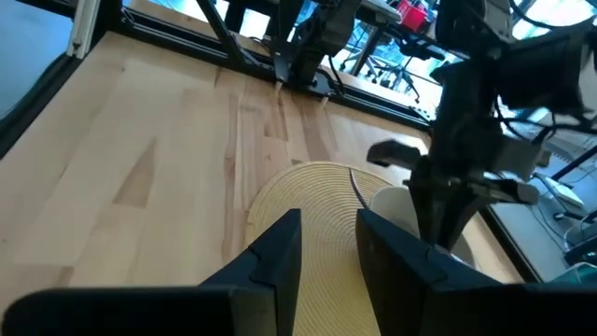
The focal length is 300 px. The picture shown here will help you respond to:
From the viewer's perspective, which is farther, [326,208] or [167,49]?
[167,49]

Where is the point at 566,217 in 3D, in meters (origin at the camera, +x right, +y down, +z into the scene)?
(2.501, 0.467, 2.859)

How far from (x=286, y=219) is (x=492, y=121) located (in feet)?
0.941

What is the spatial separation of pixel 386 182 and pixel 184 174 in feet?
1.114

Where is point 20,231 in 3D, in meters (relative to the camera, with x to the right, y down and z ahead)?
(-0.243, 0.053, 0.256)

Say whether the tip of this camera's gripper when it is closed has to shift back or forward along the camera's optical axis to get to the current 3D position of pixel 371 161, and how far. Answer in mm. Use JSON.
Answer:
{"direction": "forward", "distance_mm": 202}

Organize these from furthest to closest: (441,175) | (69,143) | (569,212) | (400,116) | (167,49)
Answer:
(569,212), (400,116), (167,49), (69,143), (441,175)

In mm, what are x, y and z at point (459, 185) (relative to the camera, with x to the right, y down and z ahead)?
(156, 16, 304)

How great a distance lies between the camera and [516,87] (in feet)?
0.901

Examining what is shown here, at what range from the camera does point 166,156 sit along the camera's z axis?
37.7 cm

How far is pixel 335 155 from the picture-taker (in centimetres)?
53.4

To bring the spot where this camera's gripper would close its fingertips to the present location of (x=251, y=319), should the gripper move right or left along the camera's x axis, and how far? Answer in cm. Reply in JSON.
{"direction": "left", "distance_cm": 1.8}

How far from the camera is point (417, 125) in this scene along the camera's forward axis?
76.6 centimetres

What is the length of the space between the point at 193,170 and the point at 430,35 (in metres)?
2.293

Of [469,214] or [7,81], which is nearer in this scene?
[469,214]

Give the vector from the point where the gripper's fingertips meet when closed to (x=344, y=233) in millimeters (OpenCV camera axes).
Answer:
(44, 69, 301)

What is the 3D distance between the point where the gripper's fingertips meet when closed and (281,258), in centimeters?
4.4

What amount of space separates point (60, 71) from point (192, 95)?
171 mm

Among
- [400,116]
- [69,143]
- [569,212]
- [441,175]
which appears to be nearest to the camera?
[441,175]

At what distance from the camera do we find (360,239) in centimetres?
9.8

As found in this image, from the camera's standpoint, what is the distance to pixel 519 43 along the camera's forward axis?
0.283 m

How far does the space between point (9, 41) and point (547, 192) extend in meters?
3.915

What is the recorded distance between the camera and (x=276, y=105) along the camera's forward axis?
571 millimetres

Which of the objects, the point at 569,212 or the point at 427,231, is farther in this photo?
the point at 569,212

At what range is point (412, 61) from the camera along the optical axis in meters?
3.475

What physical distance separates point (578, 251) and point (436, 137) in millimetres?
3044

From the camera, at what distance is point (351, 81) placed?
0.796 m
